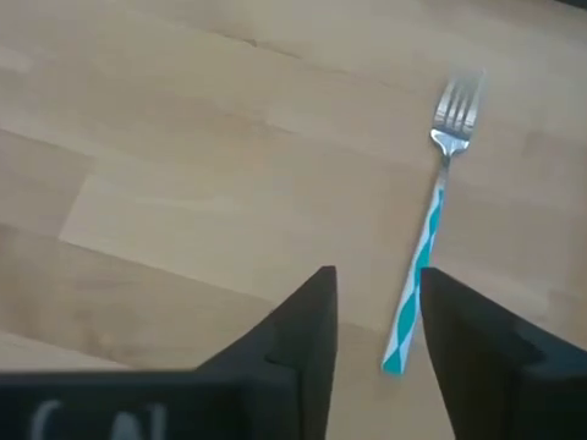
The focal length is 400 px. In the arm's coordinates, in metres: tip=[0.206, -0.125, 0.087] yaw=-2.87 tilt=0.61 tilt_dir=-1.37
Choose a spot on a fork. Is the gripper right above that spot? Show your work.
Fork: at (431, 242)
Going straight down, the gripper lands at: (359, 304)
Offset right in the picture ≈ 0.041 m
Offset up in the picture ≈ 0.034 m
Picture right, in the arm's axes = (cos(yaw), sin(yaw)) = (cos(-2.87), sin(-2.87)) = (-0.963, -0.268)
Picture up, in the arm's axes = (-sin(yaw), cos(yaw)) = (0.268, -0.963)
Move = offset right × picture right + offset up × picture up = 0.041 × (-0.963, -0.268) + 0.034 × (0.268, -0.963) = (-0.030, -0.044) m
New position = tip + move = (0.206, -0.125) + (-0.030, -0.044) = (0.176, -0.169) m
Distance to move = √((-0.030)² + (-0.044)²) = 0.053 m
Lined up (within 0.02 m)? 0.053 ≥ 0.02, so no
